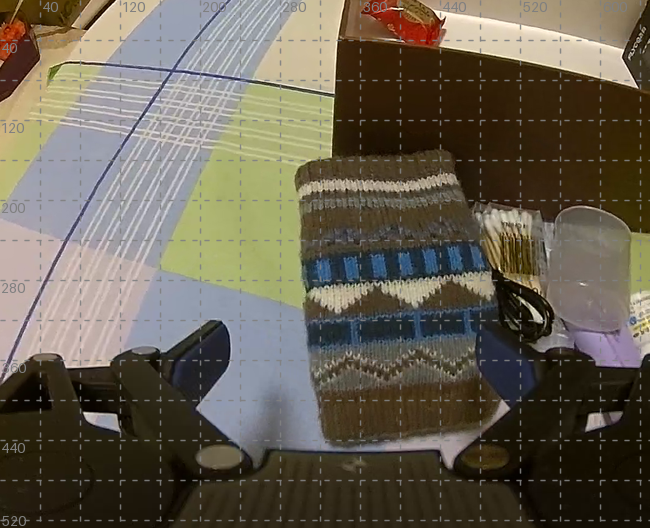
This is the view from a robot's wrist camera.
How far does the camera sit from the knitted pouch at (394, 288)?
About 201 mm
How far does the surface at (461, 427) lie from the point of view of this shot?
About 214 mm
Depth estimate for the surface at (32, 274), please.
About 250 mm
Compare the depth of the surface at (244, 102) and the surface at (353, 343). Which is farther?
The surface at (244, 102)
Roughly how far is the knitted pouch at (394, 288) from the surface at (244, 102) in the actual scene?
About 201 mm
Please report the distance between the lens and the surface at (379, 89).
About 199 mm
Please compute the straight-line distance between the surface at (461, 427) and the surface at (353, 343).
About 77 mm
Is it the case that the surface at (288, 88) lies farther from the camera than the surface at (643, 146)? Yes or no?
Yes
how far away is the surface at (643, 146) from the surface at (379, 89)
About 152 mm
